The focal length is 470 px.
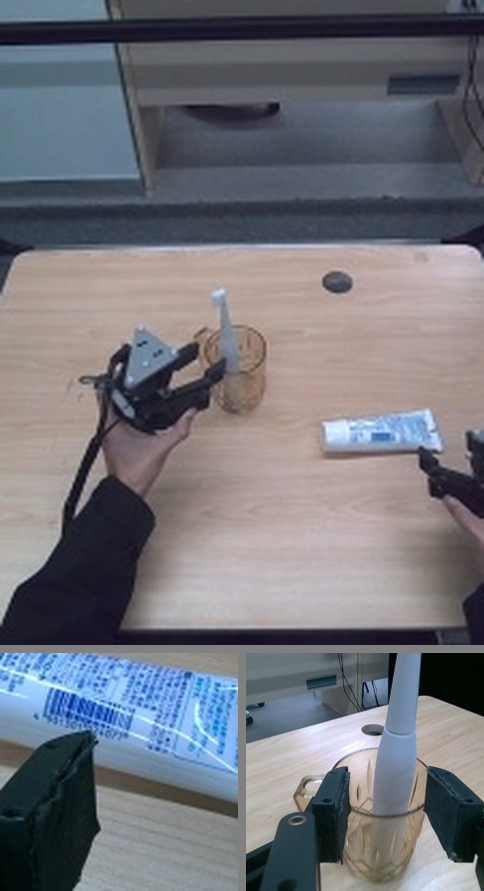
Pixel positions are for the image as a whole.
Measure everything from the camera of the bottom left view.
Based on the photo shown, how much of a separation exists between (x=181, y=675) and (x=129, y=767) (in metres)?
0.041

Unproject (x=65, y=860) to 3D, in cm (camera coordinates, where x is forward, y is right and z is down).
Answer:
(8.6, -0.9, 1.5)

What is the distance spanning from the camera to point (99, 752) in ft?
0.565

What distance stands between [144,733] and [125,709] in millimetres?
11

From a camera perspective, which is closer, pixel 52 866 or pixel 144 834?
pixel 52 866

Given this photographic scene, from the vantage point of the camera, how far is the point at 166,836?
0.168 metres

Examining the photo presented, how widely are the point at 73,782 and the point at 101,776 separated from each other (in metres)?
0.097

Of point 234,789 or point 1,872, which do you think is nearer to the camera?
point 1,872

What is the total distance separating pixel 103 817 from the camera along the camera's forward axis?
176 mm

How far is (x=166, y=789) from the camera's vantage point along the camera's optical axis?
17.8 cm

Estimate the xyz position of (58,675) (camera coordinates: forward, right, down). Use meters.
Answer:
(0.173, -0.021, -0.035)

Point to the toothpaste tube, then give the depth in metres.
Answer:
(116, 718), 0.166 metres

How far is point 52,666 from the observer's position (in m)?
0.174

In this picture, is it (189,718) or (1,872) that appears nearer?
(1,872)

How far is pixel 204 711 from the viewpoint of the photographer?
0.168 m

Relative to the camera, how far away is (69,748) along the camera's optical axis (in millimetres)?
95

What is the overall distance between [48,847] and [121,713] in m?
0.096

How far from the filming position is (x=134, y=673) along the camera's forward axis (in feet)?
0.569
